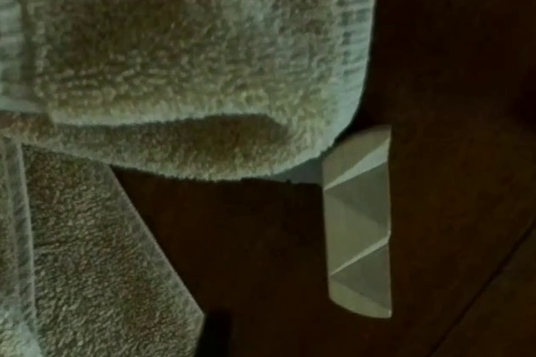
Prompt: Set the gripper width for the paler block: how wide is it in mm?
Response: 23 millimeters.

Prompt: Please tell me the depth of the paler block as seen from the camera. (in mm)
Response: 219 millimeters.

